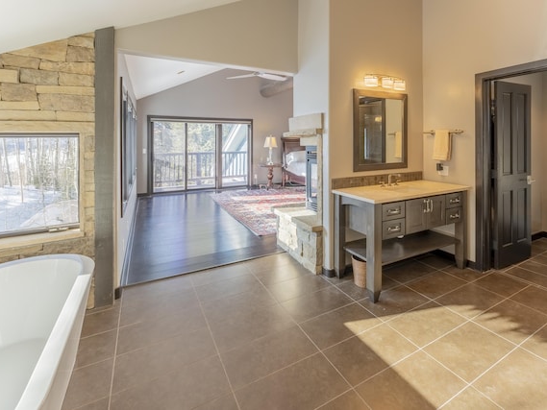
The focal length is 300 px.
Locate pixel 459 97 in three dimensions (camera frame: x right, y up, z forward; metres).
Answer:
(2.06, 1.19, 3.30)

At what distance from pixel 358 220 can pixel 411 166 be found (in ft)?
4.13

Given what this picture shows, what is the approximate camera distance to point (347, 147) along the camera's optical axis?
322 cm

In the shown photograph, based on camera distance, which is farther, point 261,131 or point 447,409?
point 261,131

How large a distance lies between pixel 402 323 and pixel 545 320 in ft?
3.68

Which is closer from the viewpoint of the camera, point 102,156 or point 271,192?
point 102,156

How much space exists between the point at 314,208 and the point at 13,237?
295 centimetres

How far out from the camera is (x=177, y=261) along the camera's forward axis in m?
3.73

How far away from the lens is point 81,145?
8.50 feet

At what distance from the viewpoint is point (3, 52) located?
2281 mm

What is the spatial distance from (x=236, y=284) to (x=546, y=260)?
361 centimetres

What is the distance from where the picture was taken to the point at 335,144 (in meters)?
3.13

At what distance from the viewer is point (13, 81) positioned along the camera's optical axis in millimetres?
2327

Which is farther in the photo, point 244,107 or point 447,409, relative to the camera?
point 244,107

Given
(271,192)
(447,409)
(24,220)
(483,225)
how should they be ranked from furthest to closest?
(271,192) → (483,225) → (24,220) → (447,409)

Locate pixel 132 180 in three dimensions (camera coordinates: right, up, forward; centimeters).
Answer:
(-279, 49, 607)

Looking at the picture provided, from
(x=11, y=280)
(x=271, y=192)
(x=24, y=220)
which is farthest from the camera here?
(x=271, y=192)

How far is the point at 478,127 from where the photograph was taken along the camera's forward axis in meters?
3.13

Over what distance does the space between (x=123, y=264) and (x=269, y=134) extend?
7.37m

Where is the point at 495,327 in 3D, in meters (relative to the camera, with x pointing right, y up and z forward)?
(1.69, -0.93, 2.25)

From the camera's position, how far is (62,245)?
2574 mm

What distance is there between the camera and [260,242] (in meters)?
4.45

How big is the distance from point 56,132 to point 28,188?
1.70ft
